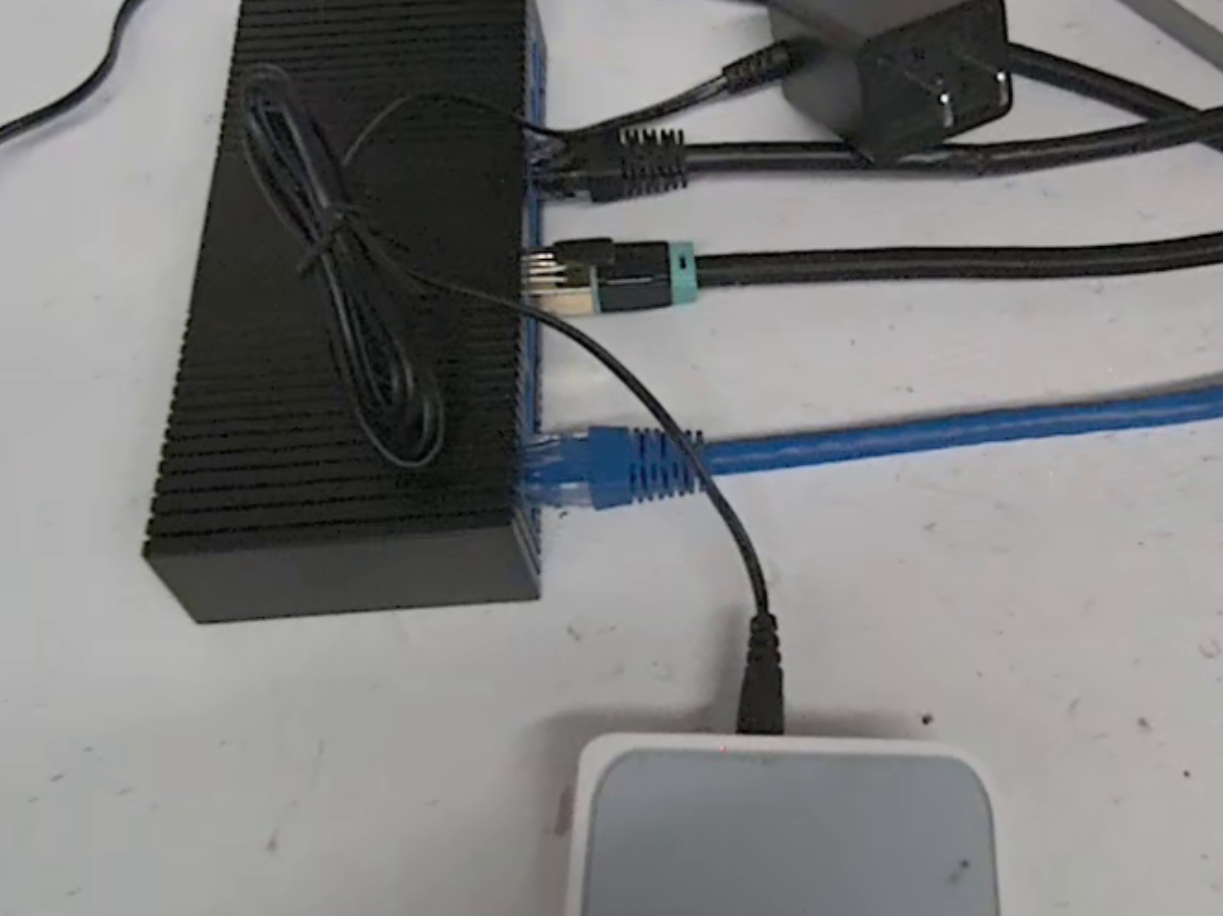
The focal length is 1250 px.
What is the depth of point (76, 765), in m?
0.229
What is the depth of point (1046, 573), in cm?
24.3
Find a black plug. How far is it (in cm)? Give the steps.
Position in the image: (896, 32)
Endpoints: (785, 93), (1003, 17)
Size in pixels = sqrt((1003 - 785)^2 + (93 - 17)^2) = 231 px
Real size ≈ 5.2 cm
Depth = focal length * real size / size in pixels = 1250 * 5.2 / 231 = 28.1 cm
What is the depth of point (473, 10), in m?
0.283
